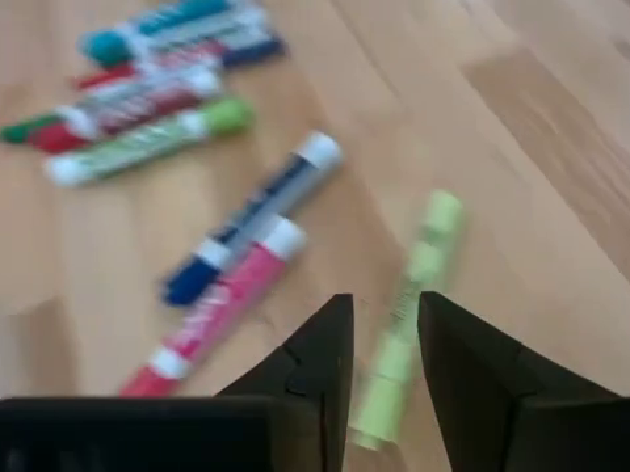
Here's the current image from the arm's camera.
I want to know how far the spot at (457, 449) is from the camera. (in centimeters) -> ~7.9 centimeters.
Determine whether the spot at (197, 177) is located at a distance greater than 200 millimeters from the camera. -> Yes.
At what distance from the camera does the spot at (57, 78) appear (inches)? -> ~12.8 inches.
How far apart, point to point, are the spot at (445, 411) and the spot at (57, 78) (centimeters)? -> ~35.6 centimeters.
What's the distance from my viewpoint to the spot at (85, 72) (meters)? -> ~0.322 meters.
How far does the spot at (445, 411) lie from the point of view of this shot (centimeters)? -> ~8.5 centimeters.
